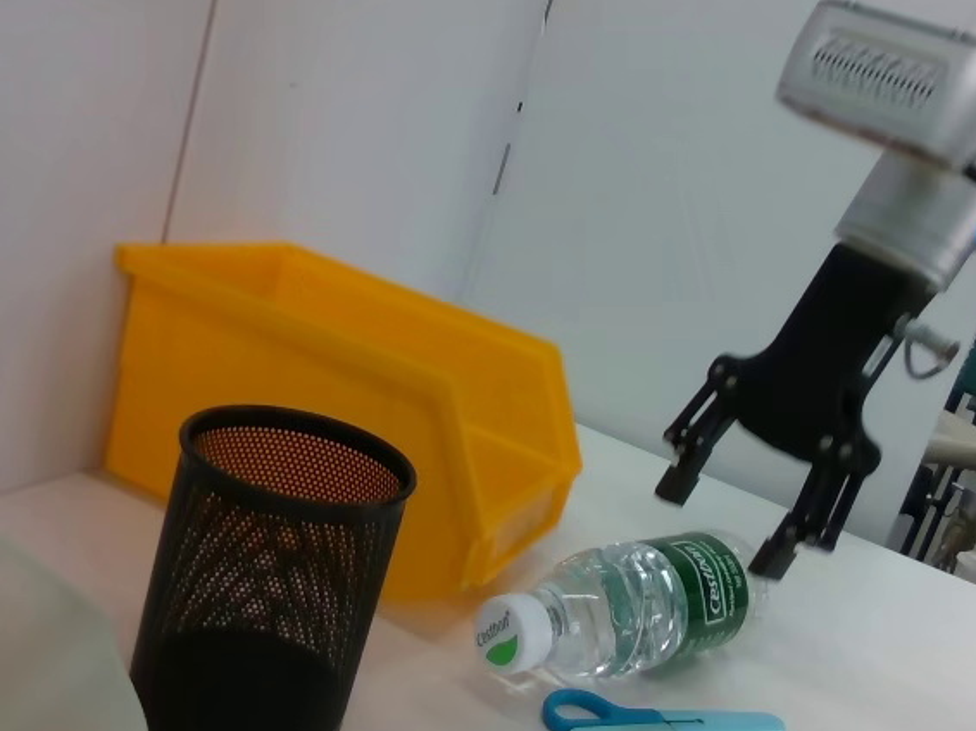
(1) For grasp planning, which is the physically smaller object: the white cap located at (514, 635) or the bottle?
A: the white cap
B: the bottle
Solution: A
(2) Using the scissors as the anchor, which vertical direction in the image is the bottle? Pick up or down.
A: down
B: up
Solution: B
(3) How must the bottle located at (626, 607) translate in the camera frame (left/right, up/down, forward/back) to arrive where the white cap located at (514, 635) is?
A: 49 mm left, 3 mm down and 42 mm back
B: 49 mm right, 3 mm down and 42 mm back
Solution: A
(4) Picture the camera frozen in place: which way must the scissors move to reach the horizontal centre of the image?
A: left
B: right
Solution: A
